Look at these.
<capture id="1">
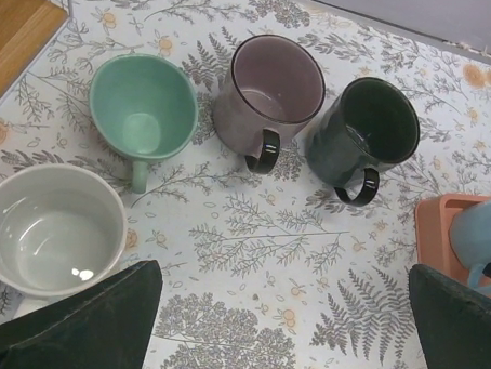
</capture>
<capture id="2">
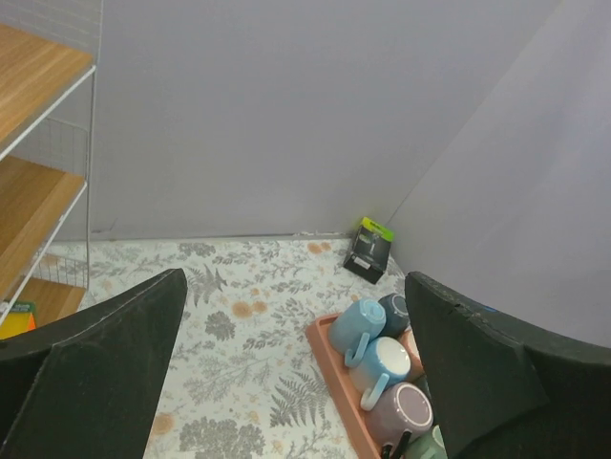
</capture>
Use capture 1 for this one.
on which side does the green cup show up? left
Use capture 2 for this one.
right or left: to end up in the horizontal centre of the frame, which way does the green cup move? left
